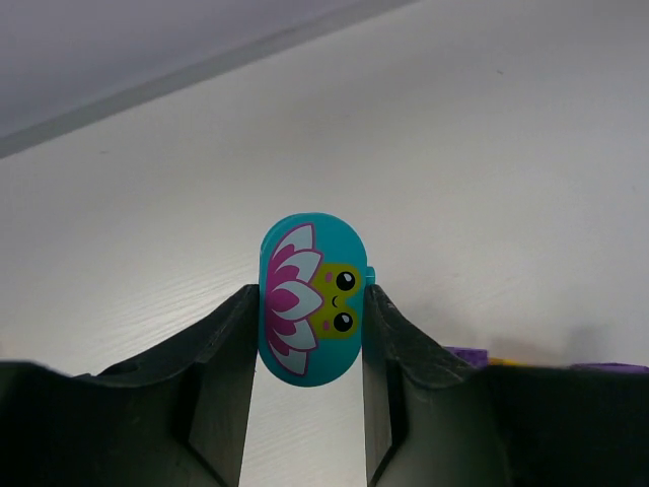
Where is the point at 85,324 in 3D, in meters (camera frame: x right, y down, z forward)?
(-0.202, 0.064, 0.337)

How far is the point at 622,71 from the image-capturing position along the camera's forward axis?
0.377 meters

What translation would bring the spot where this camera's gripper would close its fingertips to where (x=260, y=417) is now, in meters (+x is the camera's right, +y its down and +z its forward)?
(-0.043, 0.118, 0.169)

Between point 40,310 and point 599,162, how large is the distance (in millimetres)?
517

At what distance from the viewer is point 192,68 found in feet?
1.292

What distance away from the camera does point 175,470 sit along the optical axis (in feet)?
0.221

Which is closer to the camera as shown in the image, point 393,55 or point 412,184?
point 412,184

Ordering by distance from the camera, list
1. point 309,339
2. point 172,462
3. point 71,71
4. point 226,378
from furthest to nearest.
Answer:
point 71,71 > point 309,339 > point 226,378 > point 172,462

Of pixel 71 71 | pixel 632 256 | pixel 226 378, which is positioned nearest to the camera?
pixel 226 378

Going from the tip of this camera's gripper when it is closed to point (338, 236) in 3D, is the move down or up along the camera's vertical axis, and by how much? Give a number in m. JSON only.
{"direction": "up", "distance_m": 0.021}

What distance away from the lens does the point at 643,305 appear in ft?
1.081

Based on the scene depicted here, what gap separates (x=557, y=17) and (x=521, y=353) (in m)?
0.333

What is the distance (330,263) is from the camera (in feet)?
0.449

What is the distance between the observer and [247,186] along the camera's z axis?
0.361 metres

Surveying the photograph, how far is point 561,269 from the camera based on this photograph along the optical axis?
338mm

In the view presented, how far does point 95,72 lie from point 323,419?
14.91 inches

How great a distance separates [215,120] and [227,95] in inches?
1.10

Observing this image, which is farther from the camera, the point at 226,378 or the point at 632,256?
the point at 632,256

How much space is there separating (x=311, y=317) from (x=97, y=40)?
353 millimetres

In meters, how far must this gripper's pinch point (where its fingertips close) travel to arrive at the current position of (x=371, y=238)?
0.206

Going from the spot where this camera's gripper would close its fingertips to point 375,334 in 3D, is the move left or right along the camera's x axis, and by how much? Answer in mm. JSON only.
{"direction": "right", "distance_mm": 19}

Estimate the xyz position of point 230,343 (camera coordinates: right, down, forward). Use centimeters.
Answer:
(-2.2, 2.3, 9.6)

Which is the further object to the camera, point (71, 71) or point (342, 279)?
point (71, 71)

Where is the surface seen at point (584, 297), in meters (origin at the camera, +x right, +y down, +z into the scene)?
(0.224, 0.041, 0.332)

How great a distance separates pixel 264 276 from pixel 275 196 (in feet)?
0.744

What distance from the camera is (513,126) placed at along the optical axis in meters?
0.368

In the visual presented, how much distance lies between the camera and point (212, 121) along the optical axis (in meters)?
0.376
